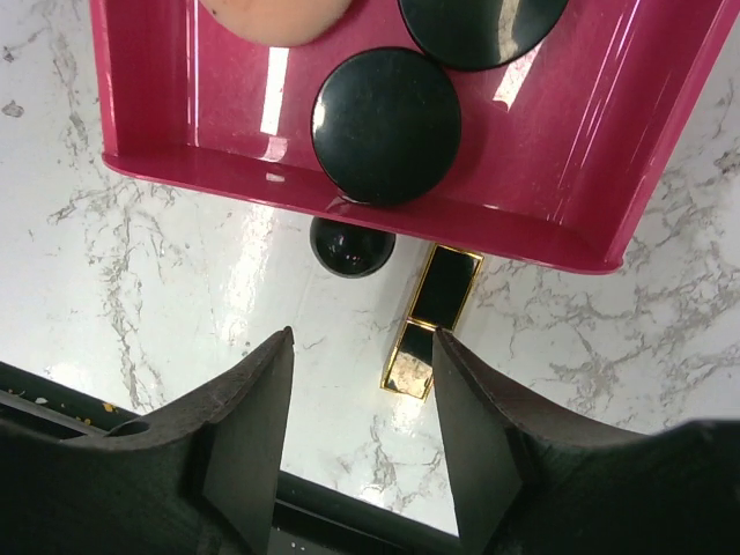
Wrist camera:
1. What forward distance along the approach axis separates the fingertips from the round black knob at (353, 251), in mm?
27 mm
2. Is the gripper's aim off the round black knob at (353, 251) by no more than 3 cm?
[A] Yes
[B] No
A
